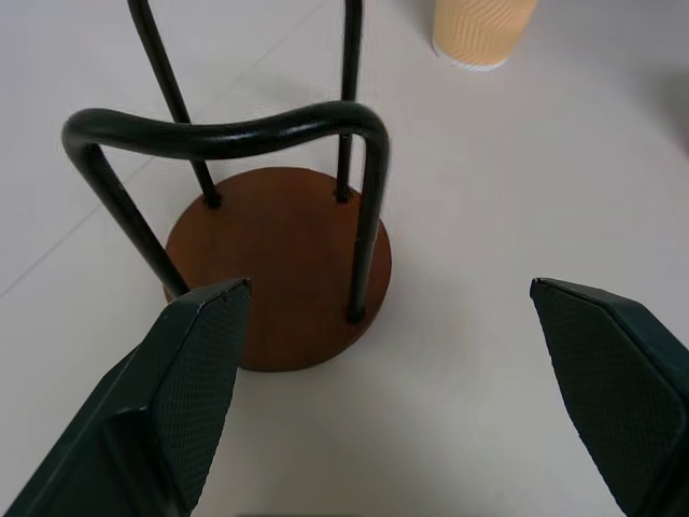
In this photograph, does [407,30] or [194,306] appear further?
[407,30]

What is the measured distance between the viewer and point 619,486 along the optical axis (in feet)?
0.231

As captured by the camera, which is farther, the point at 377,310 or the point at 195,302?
the point at 377,310

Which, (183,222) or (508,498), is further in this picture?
(183,222)

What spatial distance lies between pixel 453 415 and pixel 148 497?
0.126 m

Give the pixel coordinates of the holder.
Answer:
(273, 269)

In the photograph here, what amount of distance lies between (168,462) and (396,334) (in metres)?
0.132

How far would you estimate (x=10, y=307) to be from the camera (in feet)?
0.627

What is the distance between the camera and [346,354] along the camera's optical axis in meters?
0.181

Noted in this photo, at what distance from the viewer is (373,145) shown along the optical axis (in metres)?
0.089

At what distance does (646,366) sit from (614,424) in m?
0.014

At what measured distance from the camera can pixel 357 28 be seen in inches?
5.65

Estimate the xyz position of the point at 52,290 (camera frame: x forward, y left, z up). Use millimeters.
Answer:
(195, 136, -14)

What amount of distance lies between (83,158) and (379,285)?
12.9cm

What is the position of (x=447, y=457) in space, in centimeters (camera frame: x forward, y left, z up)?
(15.5, -3.7, -7.2)

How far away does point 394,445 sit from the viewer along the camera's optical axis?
0.161 metres

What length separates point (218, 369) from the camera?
0.264 feet

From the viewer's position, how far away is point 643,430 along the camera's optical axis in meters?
0.065
